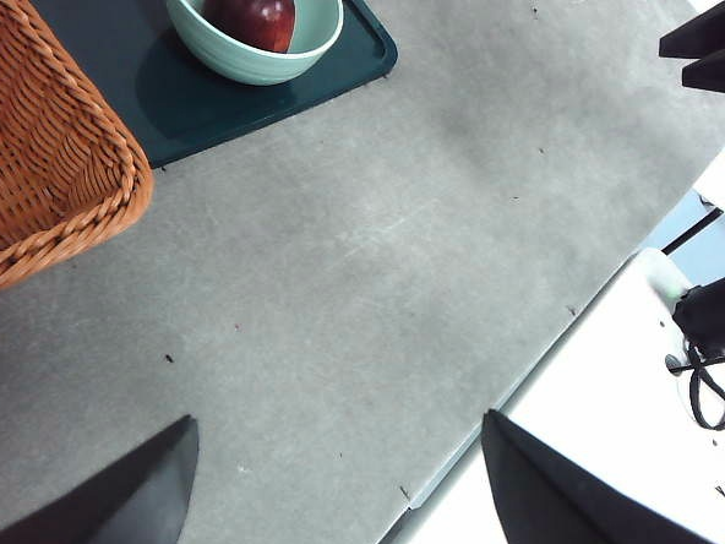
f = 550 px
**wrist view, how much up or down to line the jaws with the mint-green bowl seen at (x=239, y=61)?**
85 millimetres up.

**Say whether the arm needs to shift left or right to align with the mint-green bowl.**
Left.

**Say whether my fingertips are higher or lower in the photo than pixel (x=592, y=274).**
Lower.

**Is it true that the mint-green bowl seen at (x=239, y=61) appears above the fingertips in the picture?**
Yes.

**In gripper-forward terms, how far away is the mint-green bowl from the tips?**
270 millimetres.

